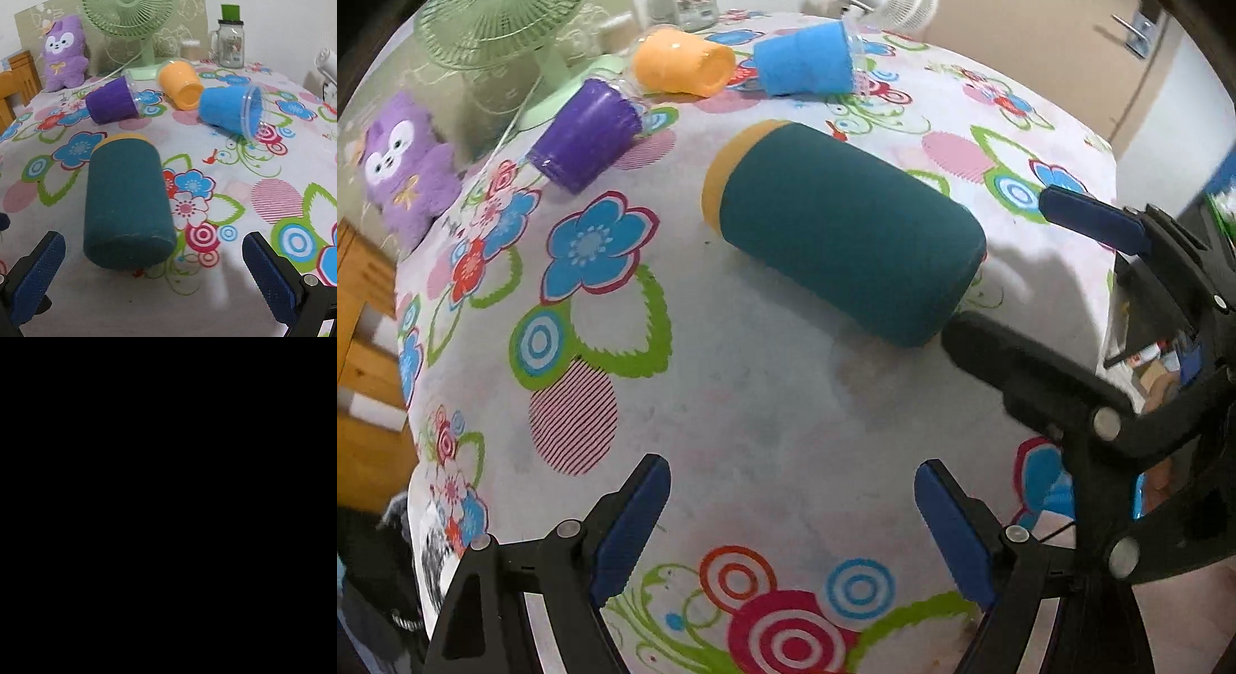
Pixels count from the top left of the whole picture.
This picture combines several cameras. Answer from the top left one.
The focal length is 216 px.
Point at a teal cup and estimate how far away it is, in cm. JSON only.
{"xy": [128, 204], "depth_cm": 13.5}
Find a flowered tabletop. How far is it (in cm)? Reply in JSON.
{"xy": [313, 199], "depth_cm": 17.7}
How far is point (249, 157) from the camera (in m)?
0.238
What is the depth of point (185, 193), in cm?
20.8
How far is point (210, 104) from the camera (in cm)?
26.3
